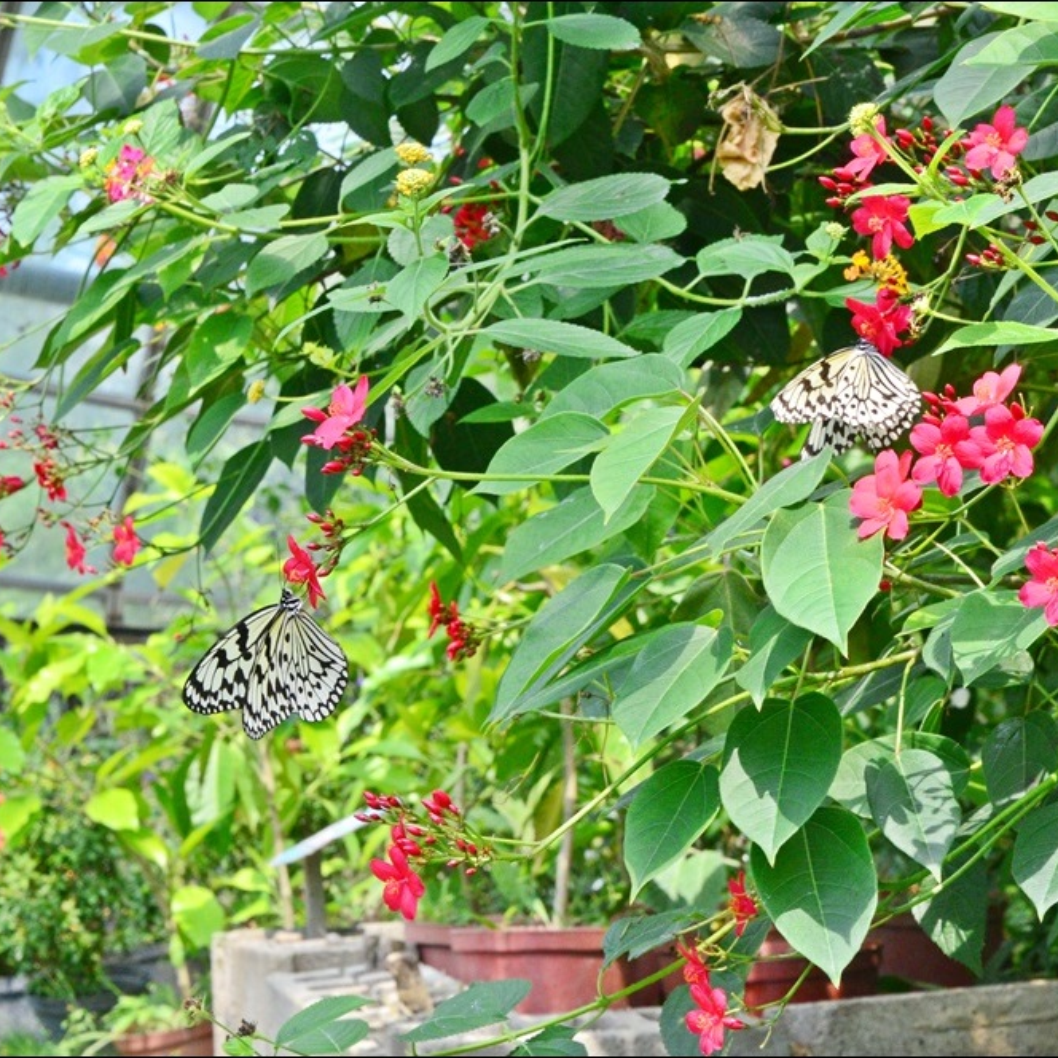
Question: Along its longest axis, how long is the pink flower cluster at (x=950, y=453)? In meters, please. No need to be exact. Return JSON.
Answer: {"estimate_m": 0.08}

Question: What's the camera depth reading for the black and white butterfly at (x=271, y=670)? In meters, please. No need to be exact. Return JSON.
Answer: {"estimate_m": 1.29}

